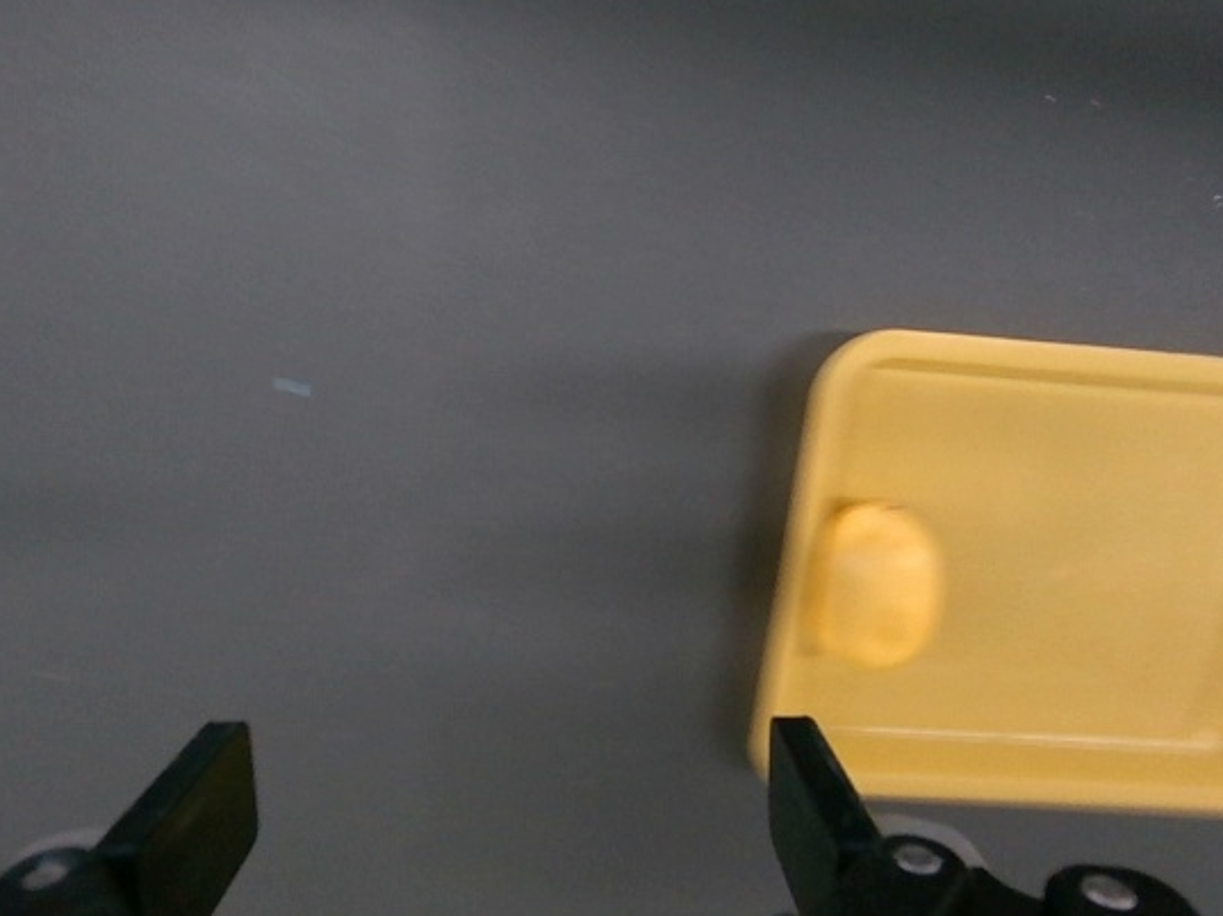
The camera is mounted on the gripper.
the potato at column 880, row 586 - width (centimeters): 7
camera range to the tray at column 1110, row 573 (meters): 0.50
